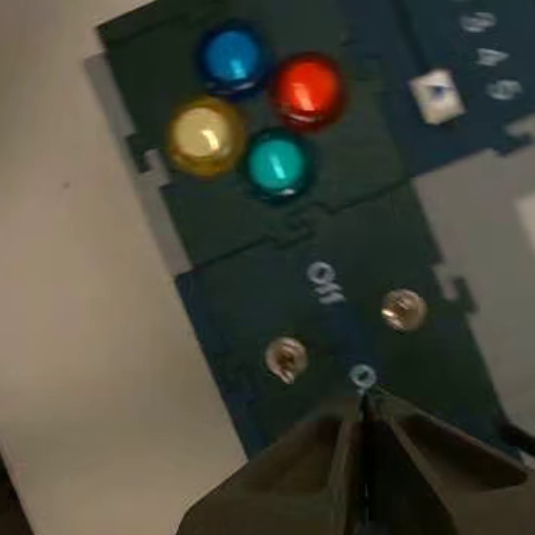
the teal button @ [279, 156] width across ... 1.0 inches
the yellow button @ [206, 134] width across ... 1.2 inches
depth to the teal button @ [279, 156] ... 10.5 inches
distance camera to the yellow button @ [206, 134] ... 10.6 inches
